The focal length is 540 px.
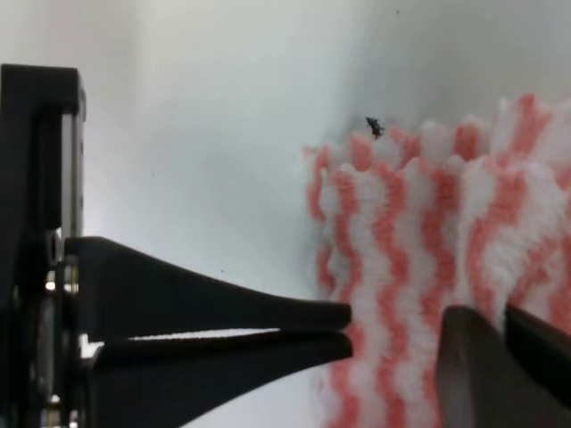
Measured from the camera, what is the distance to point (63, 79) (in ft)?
0.331

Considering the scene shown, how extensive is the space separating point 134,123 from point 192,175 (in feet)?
0.114

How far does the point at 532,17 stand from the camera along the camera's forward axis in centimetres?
14.1

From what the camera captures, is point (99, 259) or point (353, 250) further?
point (353, 250)

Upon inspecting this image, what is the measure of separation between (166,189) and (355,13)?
0.095 metres

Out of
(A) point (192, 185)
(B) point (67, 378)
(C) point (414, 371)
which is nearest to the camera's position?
(B) point (67, 378)

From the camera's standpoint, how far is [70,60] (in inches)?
9.02

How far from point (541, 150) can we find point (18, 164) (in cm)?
10.4

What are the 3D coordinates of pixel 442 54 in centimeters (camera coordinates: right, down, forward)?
(4.7, -4.9, 15.4)

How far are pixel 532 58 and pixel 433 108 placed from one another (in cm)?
2.8

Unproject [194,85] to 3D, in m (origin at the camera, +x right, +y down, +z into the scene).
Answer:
(-0.029, -0.053, 0.199)

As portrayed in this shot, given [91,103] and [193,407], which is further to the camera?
[91,103]

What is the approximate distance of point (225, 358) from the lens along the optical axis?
11.8cm

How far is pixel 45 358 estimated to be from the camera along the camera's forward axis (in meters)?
0.095

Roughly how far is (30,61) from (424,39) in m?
0.173

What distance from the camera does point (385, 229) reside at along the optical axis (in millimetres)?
140

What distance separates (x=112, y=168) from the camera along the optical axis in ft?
0.734

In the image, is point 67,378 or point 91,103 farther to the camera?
point 91,103

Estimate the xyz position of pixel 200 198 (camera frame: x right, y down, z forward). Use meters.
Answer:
(-0.028, -0.012, 0.203)

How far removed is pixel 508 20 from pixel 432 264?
0.068 m

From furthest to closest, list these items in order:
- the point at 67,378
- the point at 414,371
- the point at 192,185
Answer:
the point at 192,185
the point at 414,371
the point at 67,378

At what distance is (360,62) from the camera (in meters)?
0.166

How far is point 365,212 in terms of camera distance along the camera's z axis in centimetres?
14.5
